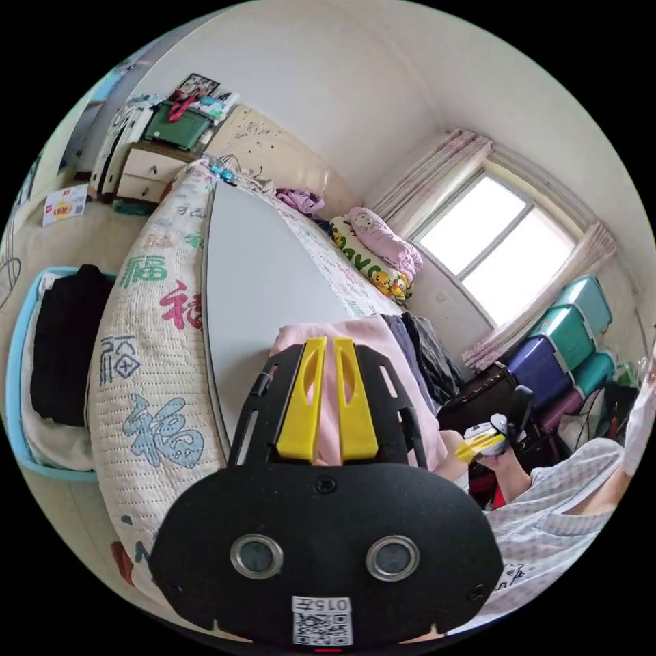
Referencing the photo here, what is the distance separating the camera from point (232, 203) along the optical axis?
0.71 m

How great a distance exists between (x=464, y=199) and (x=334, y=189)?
1697 mm

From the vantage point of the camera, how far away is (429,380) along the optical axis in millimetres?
622

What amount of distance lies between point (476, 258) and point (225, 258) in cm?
240.7

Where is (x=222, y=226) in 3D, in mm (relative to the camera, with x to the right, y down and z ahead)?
(-354, -353, 508)

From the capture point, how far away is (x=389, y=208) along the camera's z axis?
200.5cm

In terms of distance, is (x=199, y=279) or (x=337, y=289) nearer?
(x=199, y=279)

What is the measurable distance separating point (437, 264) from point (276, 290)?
6.635ft

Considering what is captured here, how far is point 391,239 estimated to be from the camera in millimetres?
1469

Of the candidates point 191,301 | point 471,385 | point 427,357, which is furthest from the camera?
point 471,385

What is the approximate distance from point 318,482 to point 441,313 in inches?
82.89

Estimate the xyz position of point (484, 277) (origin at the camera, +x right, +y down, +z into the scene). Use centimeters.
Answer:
(172.0, -63.7, 167.2)

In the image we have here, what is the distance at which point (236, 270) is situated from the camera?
1.312ft

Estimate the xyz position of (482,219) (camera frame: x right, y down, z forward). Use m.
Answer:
(1.830, -1.385, 1.611)

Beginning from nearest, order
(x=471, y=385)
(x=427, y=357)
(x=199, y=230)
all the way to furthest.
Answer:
(x=199, y=230) → (x=427, y=357) → (x=471, y=385)

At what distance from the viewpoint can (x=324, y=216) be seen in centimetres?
213.4

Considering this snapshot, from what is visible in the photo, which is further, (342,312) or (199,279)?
(342,312)

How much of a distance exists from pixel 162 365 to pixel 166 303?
4.76 inches

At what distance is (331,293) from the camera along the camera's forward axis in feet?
2.32

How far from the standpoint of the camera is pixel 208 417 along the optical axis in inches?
7.58

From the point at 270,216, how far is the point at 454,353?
1925mm

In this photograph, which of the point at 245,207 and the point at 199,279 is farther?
the point at 245,207

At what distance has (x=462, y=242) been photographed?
71.30 inches
